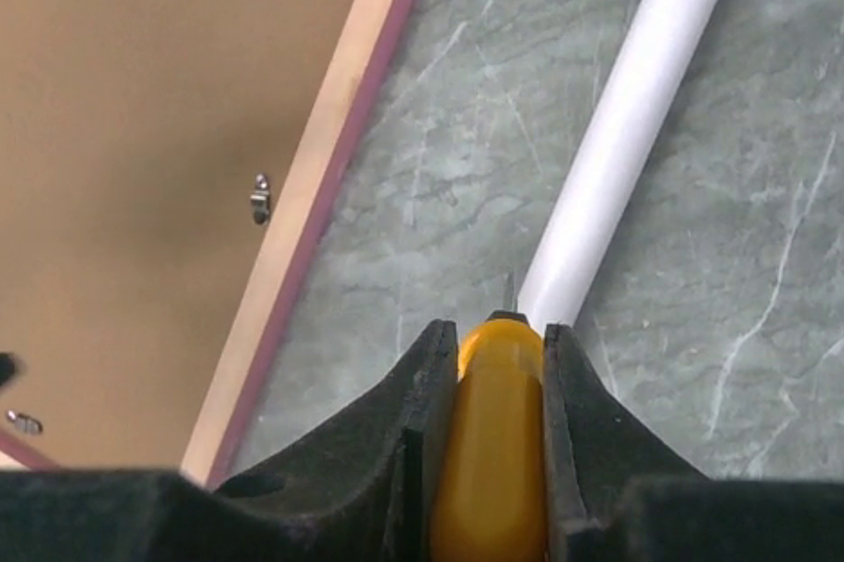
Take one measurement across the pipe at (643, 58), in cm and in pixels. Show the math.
Actual span ≈ 2.4 cm
Endpoints: (621, 49), (682, 76)
Span in the image = √((682 - 621)² + (76 - 49)²) = 67 px
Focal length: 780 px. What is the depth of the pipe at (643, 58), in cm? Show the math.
Depth = focal length · actual span / span in the image = 780 · 2.4 / 67 = 27.9 cm
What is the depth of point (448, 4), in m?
0.319
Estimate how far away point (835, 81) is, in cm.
28.9
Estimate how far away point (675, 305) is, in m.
0.319
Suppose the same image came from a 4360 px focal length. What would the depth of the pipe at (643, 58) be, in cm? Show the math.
Depth = focal length · actual span / span in the image = 4360 · 2.4 / 67 = 156.2 cm
